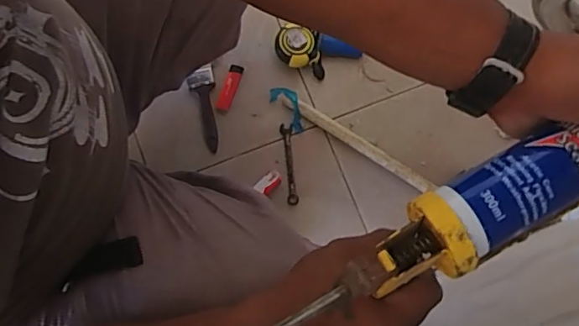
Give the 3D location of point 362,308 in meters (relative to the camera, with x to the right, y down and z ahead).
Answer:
(0.049, 0.098, 0.345)

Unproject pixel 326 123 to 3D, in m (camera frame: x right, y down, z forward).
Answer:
(0.061, -0.066, 0.855)

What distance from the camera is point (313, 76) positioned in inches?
35.22

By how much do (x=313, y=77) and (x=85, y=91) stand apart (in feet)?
1.82

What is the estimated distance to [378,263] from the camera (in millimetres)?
297

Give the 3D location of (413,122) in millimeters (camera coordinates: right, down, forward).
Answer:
(210, -69, 873)

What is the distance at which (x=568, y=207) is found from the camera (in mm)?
318

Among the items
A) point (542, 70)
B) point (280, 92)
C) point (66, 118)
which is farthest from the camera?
point (280, 92)

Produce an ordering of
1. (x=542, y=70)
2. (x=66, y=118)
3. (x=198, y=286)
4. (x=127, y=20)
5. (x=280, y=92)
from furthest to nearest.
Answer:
(x=280, y=92), (x=127, y=20), (x=198, y=286), (x=66, y=118), (x=542, y=70)

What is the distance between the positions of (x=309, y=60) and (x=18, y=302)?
604mm

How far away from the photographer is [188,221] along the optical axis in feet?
1.52

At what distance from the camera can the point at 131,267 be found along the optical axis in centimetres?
43.5

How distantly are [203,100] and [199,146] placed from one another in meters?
0.08

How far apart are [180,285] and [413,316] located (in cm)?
19.0

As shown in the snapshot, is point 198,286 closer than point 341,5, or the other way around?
point 341,5

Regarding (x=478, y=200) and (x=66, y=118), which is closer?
(x=478, y=200)

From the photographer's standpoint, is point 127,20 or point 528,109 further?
point 127,20

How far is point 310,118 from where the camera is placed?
2.815 ft

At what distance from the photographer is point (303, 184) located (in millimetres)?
855

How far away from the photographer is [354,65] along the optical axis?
0.89 metres

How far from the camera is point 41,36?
35.5 centimetres

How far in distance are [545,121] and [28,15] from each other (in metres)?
0.35

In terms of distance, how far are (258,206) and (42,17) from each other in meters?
0.24
